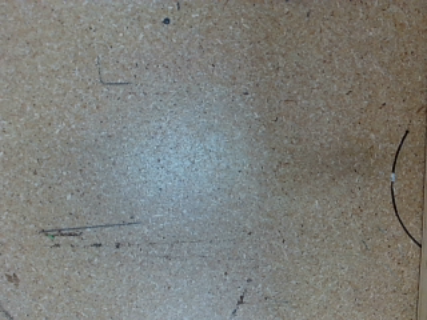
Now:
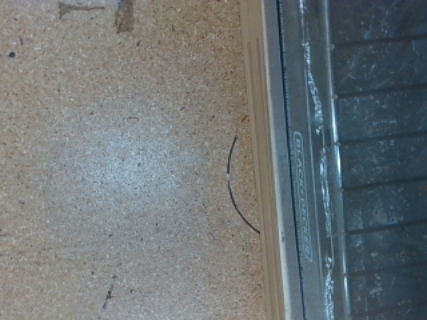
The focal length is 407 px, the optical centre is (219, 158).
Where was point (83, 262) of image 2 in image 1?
[217, 260]
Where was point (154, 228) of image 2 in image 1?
[298, 230]
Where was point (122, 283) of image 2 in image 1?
[256, 288]
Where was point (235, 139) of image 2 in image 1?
[406, 133]
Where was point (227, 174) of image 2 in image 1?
[392, 173]
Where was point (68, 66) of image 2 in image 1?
[227, 37]
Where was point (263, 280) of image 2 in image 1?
[417, 301]
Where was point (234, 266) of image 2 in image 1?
[385, 281]
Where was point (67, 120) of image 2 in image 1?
[218, 100]
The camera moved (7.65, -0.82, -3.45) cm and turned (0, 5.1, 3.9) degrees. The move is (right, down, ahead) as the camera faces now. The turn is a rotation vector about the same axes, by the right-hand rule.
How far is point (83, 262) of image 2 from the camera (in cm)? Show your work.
Match in image 1: (217, 260)
Lens distortion: small
Without the rotation = (217, 260) rotated by (0, -5.1, -3.9) degrees = (188, 262)
Parallax in x = 188 - 83 = 105 px
Pixels from centre = 188 - 219 = -31 px
Depth = (focal length · move right - pixels from centre · move ahead) / parallax = (407 · 7.65 - (-31) · (-3.45)) / 105 = (3113.55 - 106.95) / 105 = 3006.6 / 105 = 28.6 cm
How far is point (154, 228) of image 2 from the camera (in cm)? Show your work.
Match in image 1: (298, 230)
Lens distortion: small
Without the rotation = (298, 230) rotated by (0, -5.1, -3.9) degrees = (266, 225)
Parallax in x = 266 - 154 = 112 px
Pixels from centre = 266 - 219 = 47 px
Depth = (focal length · move right - pixels from centre · move ahead) / parallax = (407 · 7.65 - 47 · (-3.45)) / 112 = (3113.55 - (-162.15)) / 112 = 3275.7 / 112 = 29.2 cm
